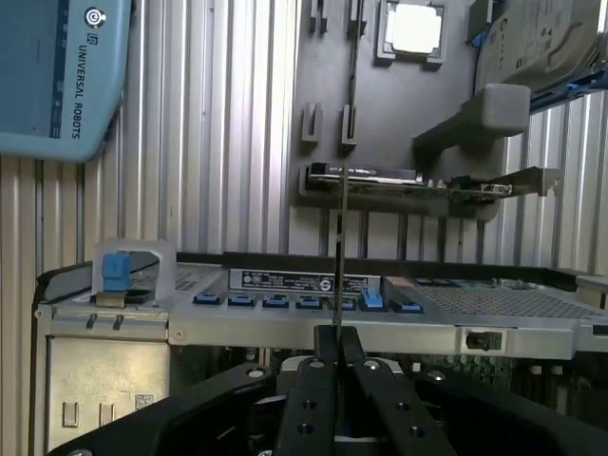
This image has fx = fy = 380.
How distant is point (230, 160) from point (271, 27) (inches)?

5.3 inches

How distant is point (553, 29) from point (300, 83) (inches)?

8.0 inches

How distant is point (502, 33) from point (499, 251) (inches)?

7.9 inches

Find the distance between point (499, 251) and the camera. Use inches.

14.9 inches

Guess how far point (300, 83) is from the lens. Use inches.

14.0 inches

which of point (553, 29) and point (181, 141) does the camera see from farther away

point (181, 141)

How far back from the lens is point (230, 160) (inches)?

14.3 inches

